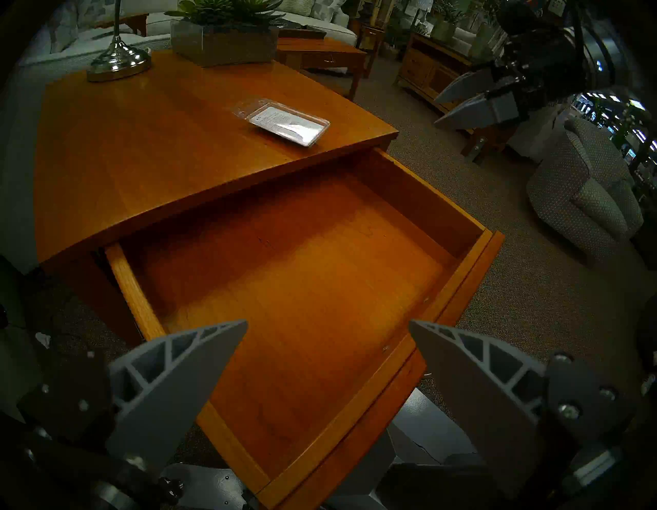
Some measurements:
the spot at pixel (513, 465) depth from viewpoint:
5 cm
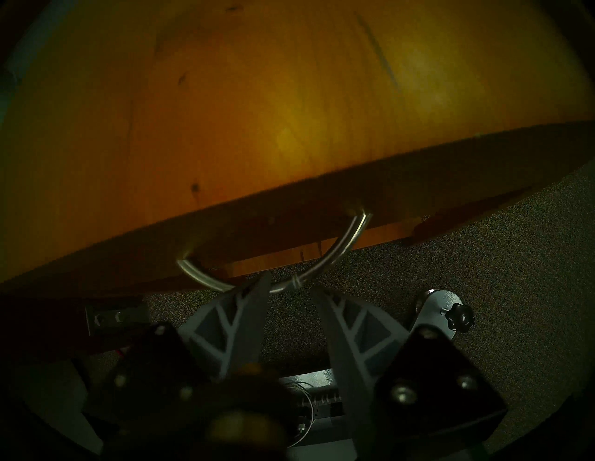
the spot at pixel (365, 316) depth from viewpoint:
9 cm
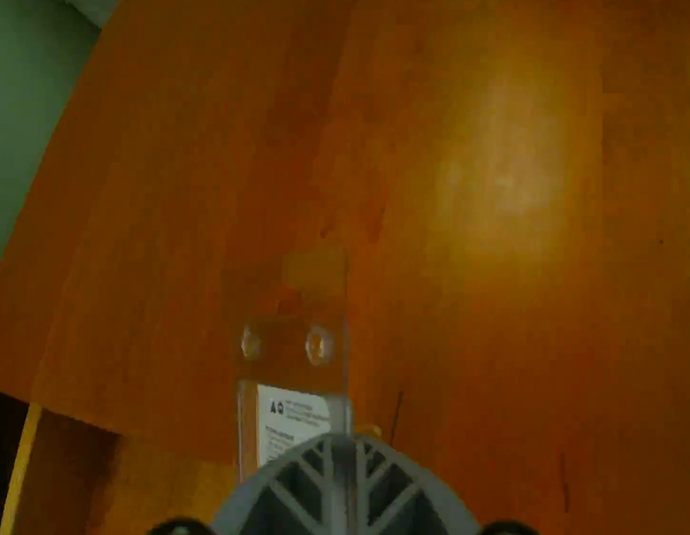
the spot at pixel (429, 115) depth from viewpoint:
27 cm
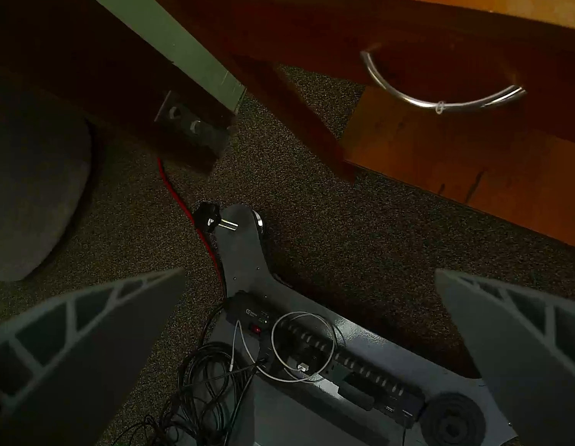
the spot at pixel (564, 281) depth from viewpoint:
60 cm
